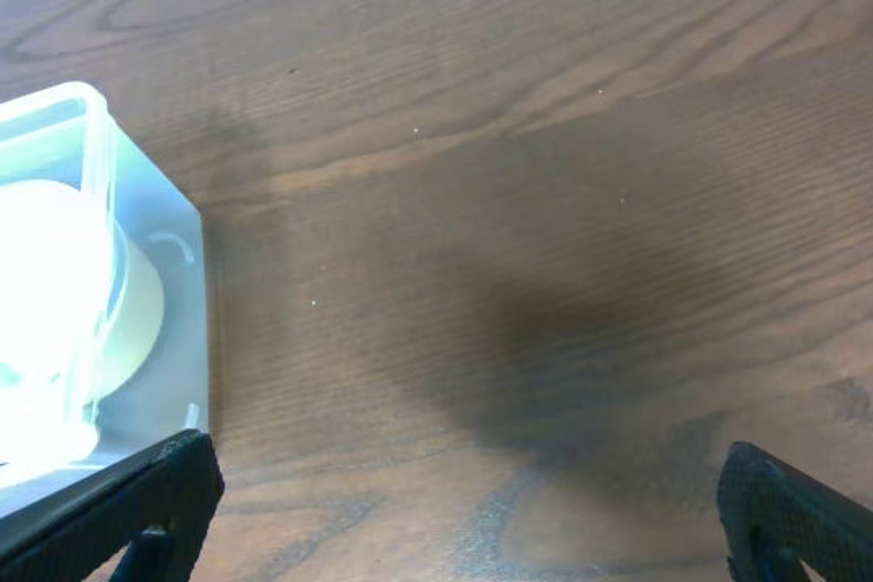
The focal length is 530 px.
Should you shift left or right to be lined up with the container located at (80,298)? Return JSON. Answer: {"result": "left"}
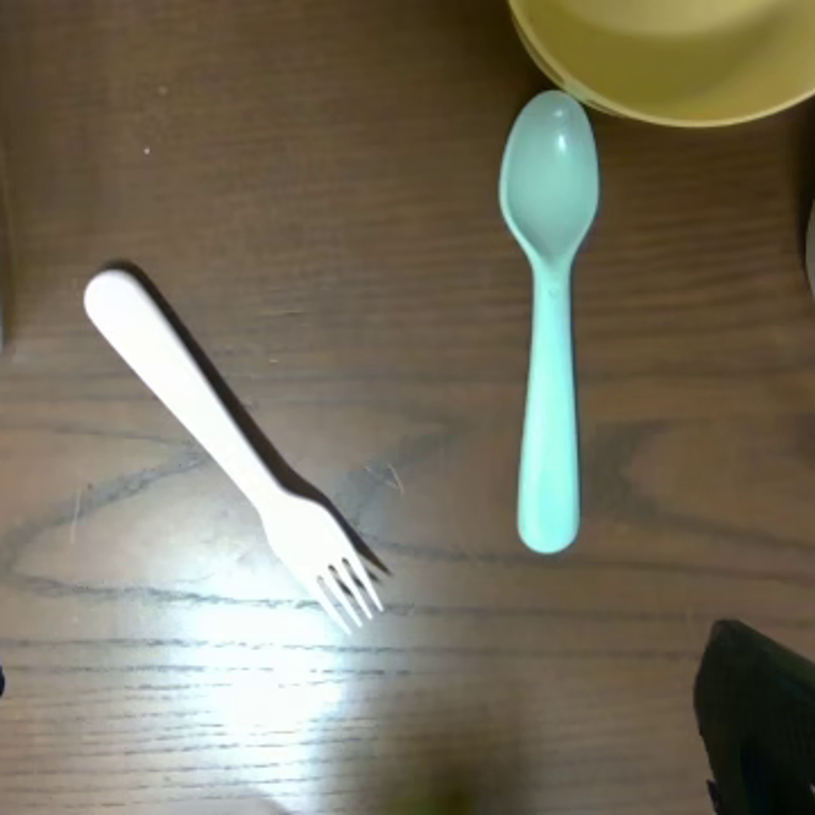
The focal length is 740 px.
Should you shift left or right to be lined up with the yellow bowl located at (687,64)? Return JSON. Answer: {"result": "right"}
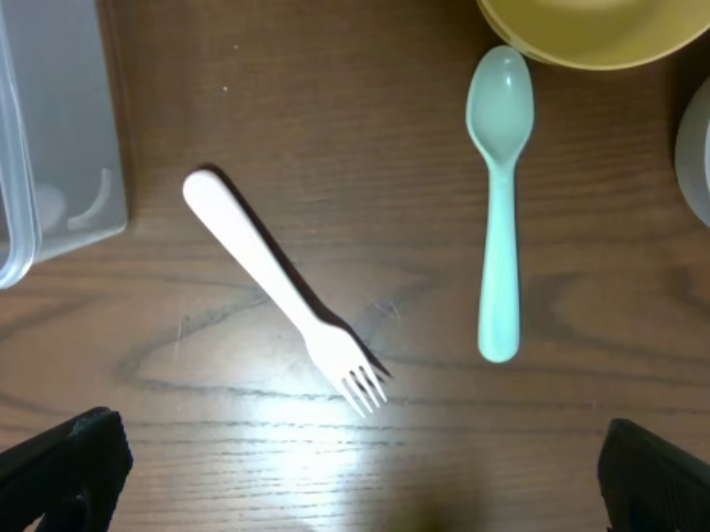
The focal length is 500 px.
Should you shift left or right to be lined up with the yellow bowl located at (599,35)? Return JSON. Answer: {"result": "right"}
